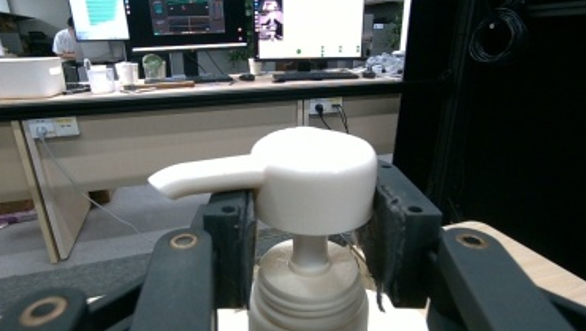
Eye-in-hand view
nearer of the spot at pixel (83,176) and the spot at pixel (357,29): the spot at pixel (83,176)
range to the spot at pixel (344,111): 1.77 m
the spot at pixel (559,211) distance from viewpoint: 1.11 m
the spot at pixel (559,227) / the spot at pixel (83,176) distance: 1.86 m
less depth (the spot at pixel (559,227) vs the spot at pixel (175,127)): the spot at pixel (559,227)
distance from camera to the spot at pixel (311,106): 1.70 m
the spot at pixel (357,29) to the spot at pixel (175,127) straight line: 1.14 m
